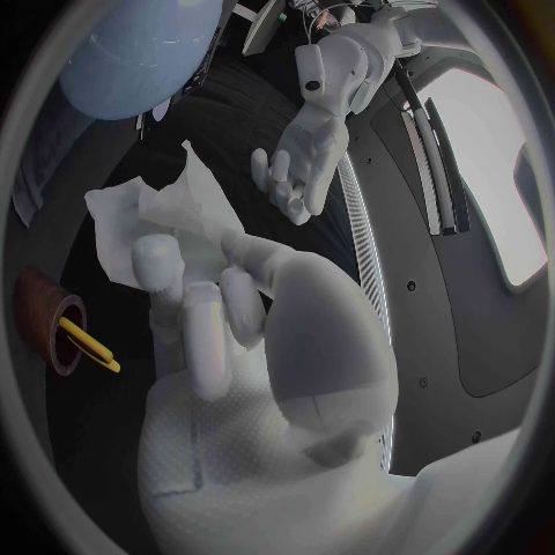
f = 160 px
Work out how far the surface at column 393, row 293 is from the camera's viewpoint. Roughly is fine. 116cm
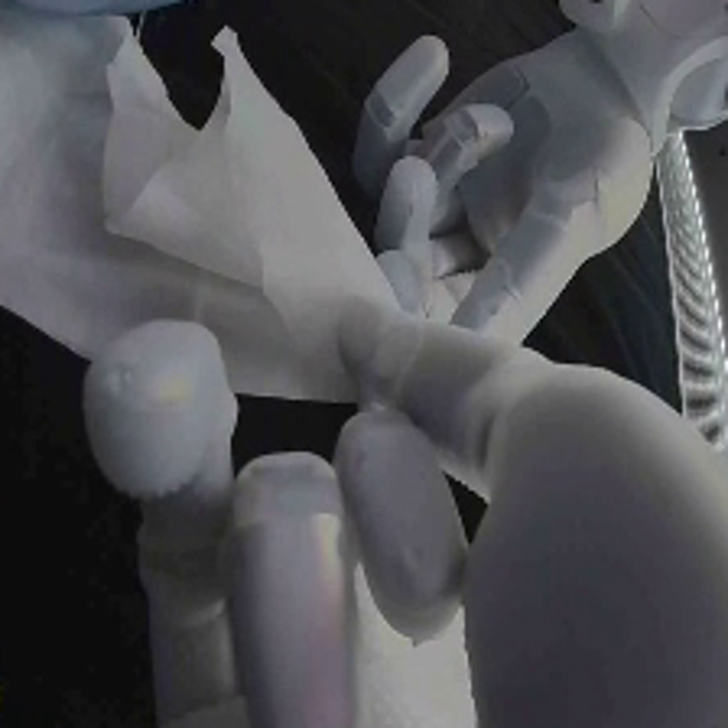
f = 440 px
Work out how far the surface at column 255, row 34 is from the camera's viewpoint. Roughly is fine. 86cm
